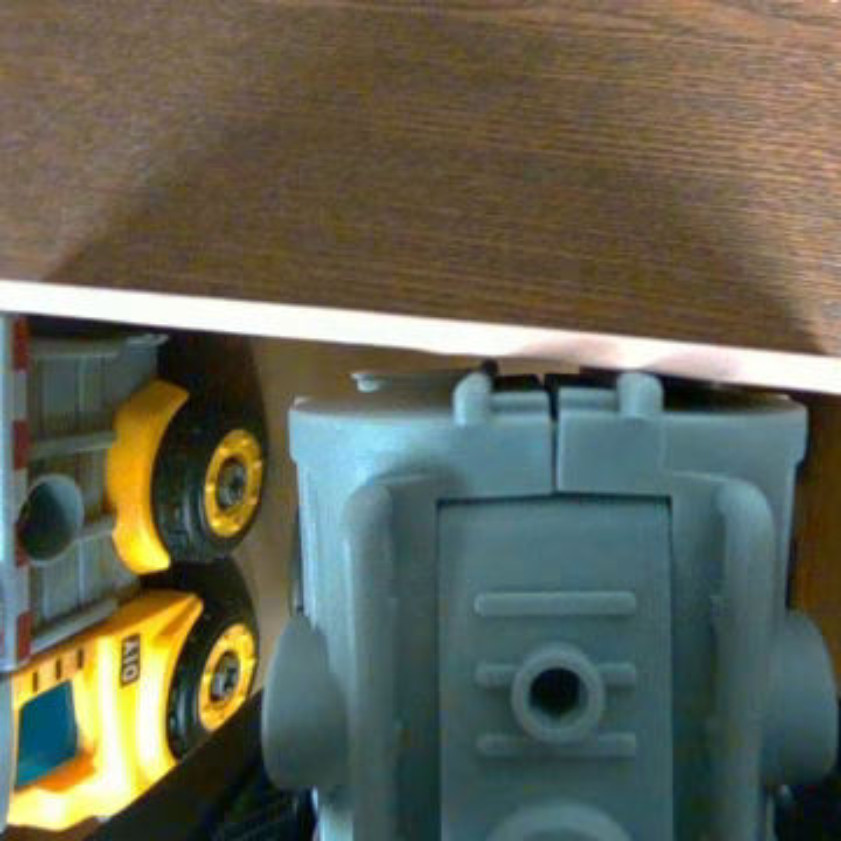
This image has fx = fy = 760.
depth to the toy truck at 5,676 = 4 in
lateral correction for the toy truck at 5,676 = 3 in left
